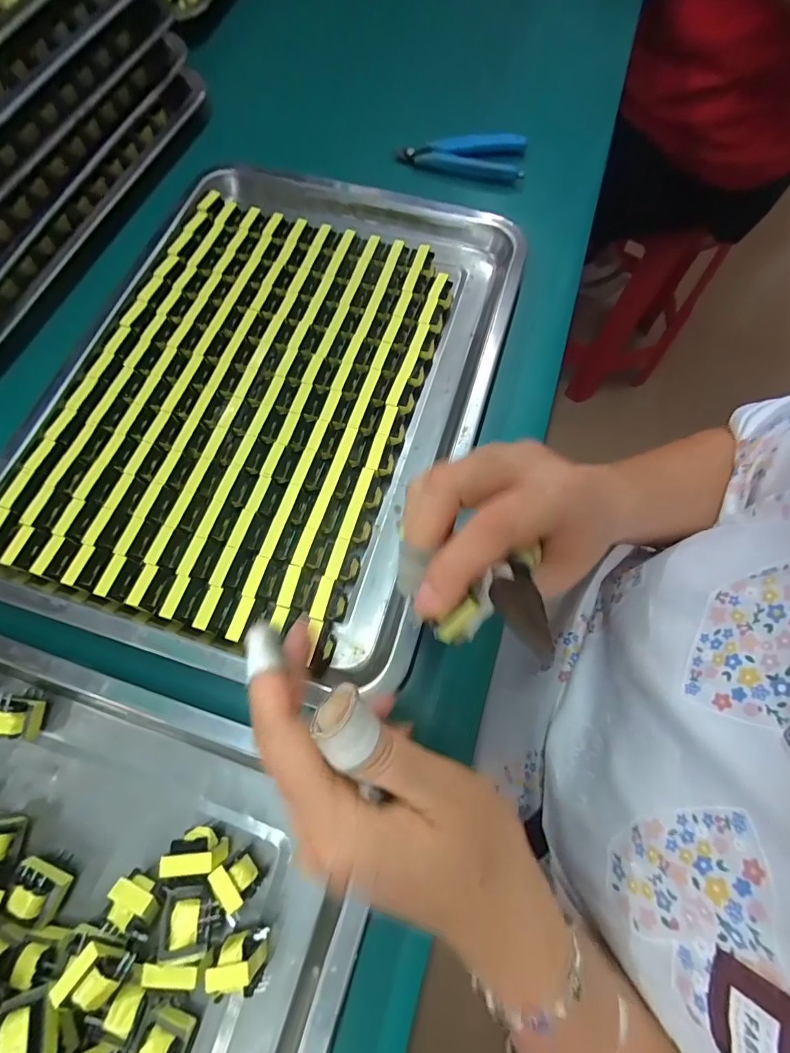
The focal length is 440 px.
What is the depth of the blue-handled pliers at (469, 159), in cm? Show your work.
Edges: (397, 156), (523, 171)
Physical size parallel to the image plane ≈ 11.3 cm
Size in pixels = √((523 − 397)² + (171 − 156)²) = 127 px
Distance = focal length × physical size ÷ size in pixels = 440 × 11.3 ÷ 127 = 39.1 cm
